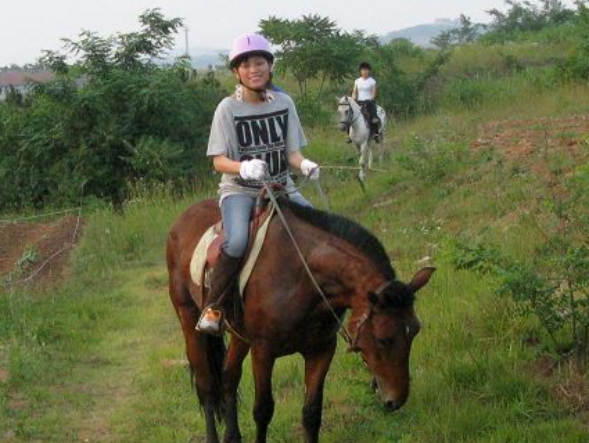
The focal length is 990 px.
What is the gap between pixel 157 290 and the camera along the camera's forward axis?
12001 mm

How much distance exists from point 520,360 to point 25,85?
18173 millimetres

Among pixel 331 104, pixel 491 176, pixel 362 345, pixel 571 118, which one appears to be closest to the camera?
pixel 362 345

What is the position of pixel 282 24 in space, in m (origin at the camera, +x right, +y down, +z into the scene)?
(-0.35, -5.50, 27.30)

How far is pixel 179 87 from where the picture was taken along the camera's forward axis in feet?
66.2

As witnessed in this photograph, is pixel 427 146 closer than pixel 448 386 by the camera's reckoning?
No

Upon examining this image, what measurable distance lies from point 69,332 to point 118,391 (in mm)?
1914

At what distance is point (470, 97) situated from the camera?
2522 centimetres

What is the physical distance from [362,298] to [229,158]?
52.0 inches

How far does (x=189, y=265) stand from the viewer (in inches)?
259

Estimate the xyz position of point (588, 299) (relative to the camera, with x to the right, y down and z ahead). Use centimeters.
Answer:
(196, 52, 655)

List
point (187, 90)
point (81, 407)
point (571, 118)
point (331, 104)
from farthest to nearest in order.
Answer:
point (331, 104)
point (187, 90)
point (571, 118)
point (81, 407)

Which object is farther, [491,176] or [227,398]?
[491,176]

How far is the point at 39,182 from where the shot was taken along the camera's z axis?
67.1 feet

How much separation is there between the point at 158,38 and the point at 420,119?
7174mm

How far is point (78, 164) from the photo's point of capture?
65.3ft

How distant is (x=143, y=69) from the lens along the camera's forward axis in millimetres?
20935

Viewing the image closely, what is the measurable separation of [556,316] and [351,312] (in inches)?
73.9

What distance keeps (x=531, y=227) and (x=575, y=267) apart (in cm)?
312

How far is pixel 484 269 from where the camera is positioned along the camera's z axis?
703 centimetres

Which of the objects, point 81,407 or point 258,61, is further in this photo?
point 81,407

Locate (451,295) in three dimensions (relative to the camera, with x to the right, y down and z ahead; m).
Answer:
(1.37, 0.65, 8.62)

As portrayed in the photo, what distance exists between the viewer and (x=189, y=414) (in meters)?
7.34
